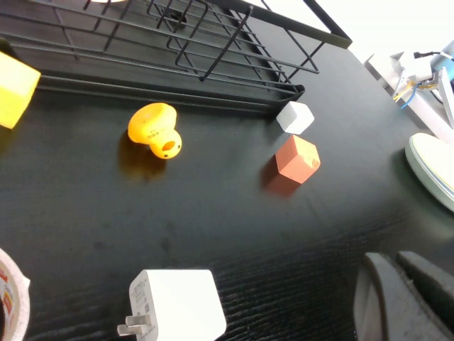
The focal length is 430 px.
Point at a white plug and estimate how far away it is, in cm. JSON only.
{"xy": [174, 305], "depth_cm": 26.9}
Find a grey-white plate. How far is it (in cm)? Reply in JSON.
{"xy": [434, 167], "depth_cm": 75.3}
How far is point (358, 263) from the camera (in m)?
0.475
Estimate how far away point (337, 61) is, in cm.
96.5
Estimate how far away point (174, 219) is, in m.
0.362
